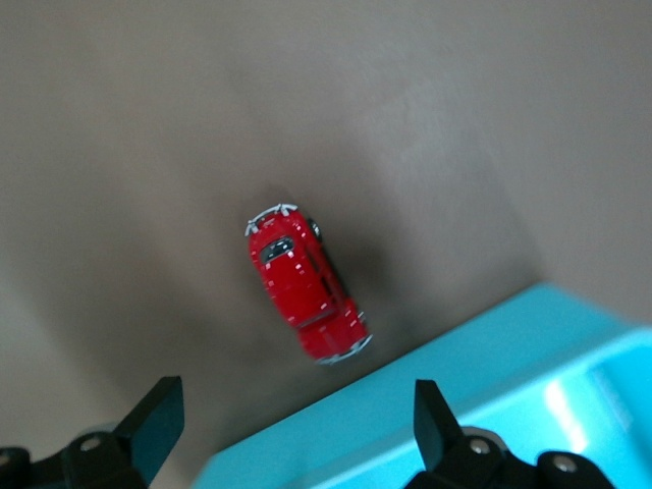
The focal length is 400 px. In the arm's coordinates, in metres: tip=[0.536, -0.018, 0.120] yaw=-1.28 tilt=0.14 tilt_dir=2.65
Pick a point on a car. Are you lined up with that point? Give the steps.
Car: pixel (302, 282)
Spot straight below the gripper: (324, 309)
Gap right in the image ≈ -0.013 m
Gap up in the image ≈ 0.019 m
Image right, in the arm's axes = (cos(yaw), sin(yaw)) = (cos(-1.28), sin(-1.28)) = (0.287, -0.958)
Image up, in the arm's axes = (-sin(yaw), cos(yaw)) = (0.958, 0.287)
Move = gap right × image right + gap up × image up = -0.013 × (0.287, -0.958) + 0.019 × (0.958, 0.287) = (0.014, 0.018) m
New position = tip + move = (0.536, -0.018) + (0.014, 0.018) = (0.550, 0.000) m
Distance to move = √(0.014² + 0.018²) = 0.023 m
Lined up (within 0.02 m)? 0.023 ≥ 0.02, so no
